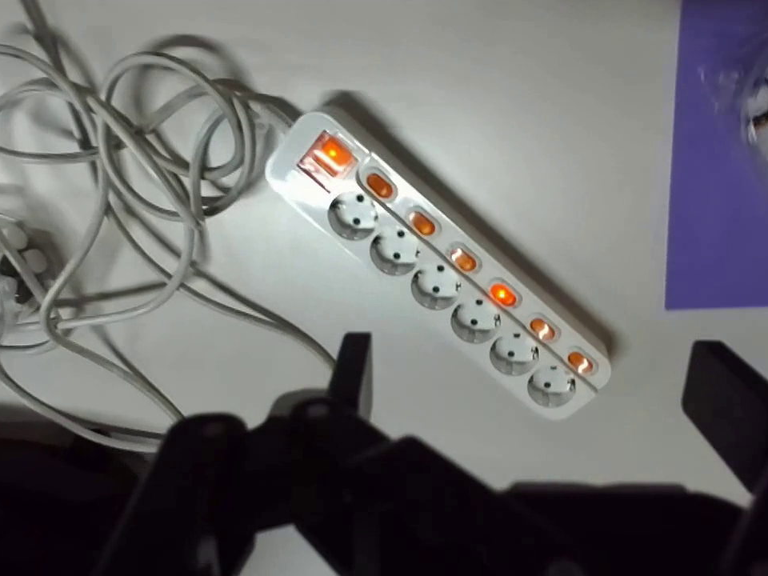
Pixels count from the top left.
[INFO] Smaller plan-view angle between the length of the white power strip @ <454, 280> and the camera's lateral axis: 39 degrees
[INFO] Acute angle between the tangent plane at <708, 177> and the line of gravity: 89 degrees
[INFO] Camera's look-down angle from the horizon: 64 degrees
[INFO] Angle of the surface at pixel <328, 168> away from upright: 89 degrees
